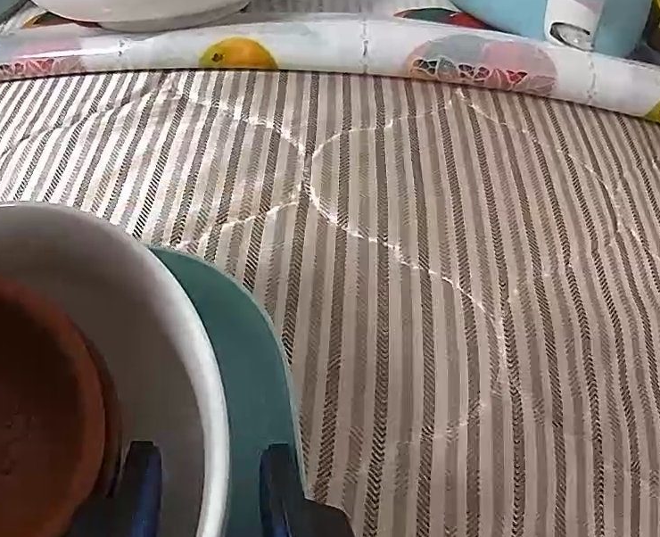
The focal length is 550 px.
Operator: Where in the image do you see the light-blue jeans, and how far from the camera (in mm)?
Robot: The camera can't see the light-blue jeans from here.
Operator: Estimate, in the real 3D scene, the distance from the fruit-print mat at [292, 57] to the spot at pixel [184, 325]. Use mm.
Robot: My estimate is 200 mm.
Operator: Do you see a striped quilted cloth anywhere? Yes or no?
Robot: yes
